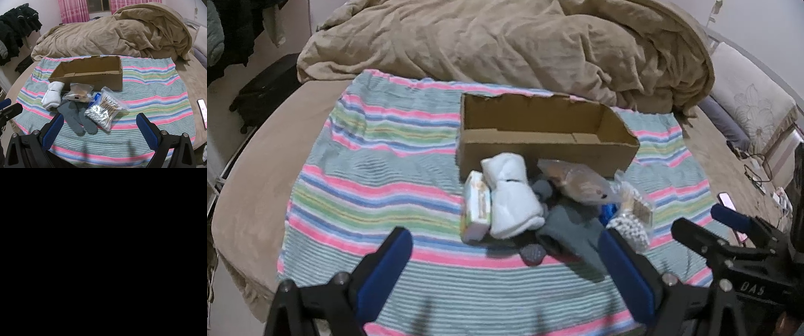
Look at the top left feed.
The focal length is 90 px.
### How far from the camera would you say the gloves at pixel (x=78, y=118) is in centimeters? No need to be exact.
21

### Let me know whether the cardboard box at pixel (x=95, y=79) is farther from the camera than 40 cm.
No

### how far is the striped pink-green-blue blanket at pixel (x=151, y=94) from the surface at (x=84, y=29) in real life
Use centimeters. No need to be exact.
64

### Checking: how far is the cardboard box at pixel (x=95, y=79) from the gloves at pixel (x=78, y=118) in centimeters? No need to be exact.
12

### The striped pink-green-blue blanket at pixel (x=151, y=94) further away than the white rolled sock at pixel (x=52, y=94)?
Yes

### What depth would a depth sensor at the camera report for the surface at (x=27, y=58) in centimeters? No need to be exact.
120

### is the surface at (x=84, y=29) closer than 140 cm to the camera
Yes

